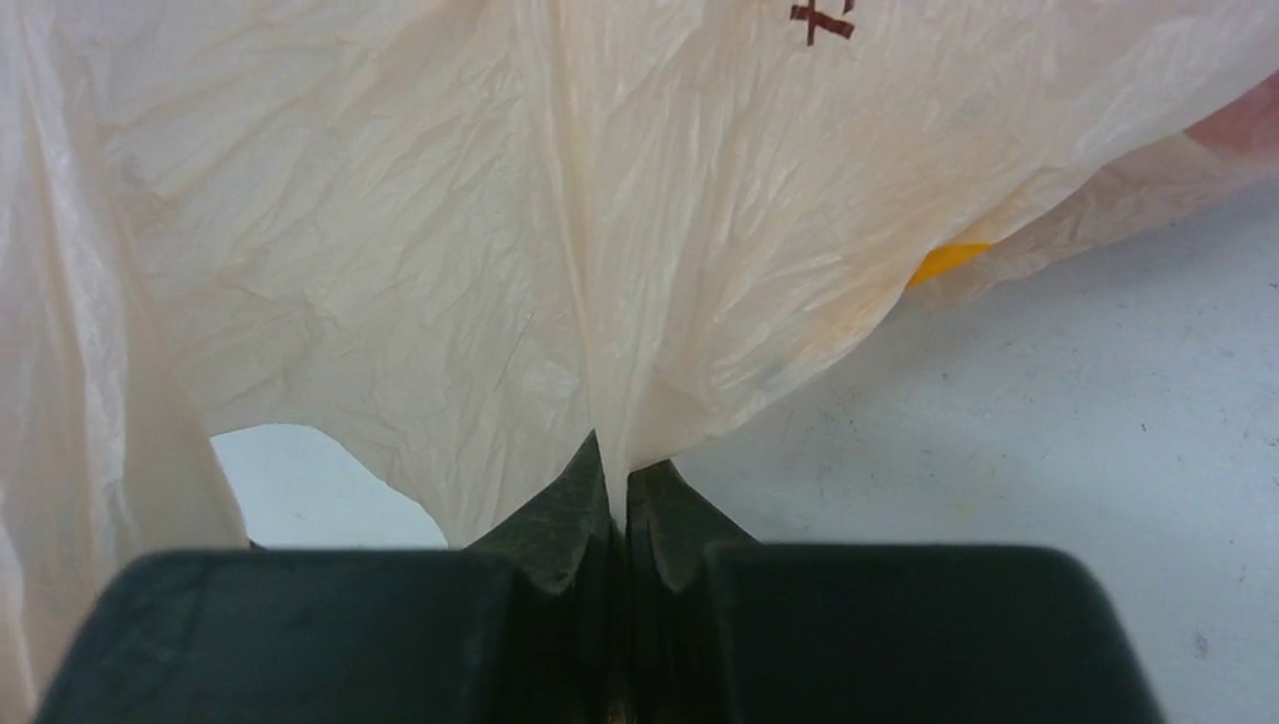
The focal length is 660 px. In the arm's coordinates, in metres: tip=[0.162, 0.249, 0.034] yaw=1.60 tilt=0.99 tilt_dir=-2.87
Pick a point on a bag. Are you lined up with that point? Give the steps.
Bag: at (459, 230)
Going straight down, the gripper lands at: (660, 436)
Gap right in the picture ≈ -0.063 m
Gap up in the picture ≈ 0.062 m
Picture right, in the arm's axes = (cos(yaw), sin(yaw)) = (cos(1.60), sin(1.60)) = (-0.029, 1.000)
Picture up, in the arm's axes = (-sin(yaw), cos(yaw)) = (-1.000, -0.029)
Move = gap right * picture right + gap up * picture up = -0.063 * (-0.029, 1.000) + 0.062 * (-1.000, -0.029) = (-0.060, -0.065) m
New position = tip + move = (0.162, 0.249) + (-0.060, -0.065) = (0.102, 0.184) m
Length of the move = sqrt((-0.060)^2 + (-0.065)^2) = 0.088 m
Lined up (within 0.02 m)? 0.088 >= 0.02, so no
